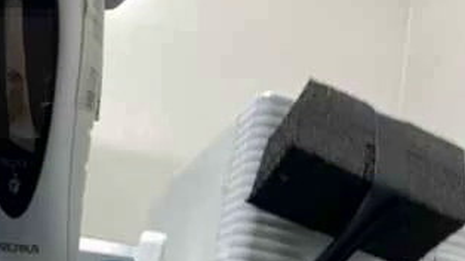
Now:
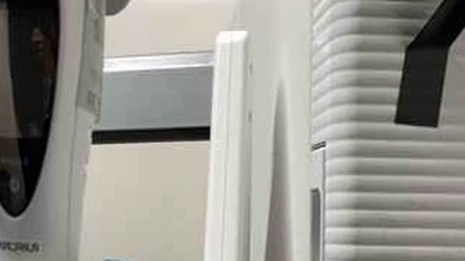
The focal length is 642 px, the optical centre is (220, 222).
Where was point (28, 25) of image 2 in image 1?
moved
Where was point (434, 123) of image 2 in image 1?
out of view
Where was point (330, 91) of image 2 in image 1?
out of view
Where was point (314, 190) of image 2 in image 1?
out of view
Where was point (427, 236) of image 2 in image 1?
out of view
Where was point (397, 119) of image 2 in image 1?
out of view
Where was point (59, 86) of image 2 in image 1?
moved
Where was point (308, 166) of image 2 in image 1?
out of view
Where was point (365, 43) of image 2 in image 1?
out of view
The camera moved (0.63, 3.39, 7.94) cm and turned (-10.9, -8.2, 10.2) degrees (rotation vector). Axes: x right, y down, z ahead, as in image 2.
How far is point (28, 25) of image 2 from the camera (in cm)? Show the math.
Same point in image 1: it moved, so can't triangulate
Depth by eye ≈ 11.9 cm
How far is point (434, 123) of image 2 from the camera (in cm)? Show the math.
Same point in image 1: out of view, so can't triangulate
Depth by eye ≈ 27.8 cm
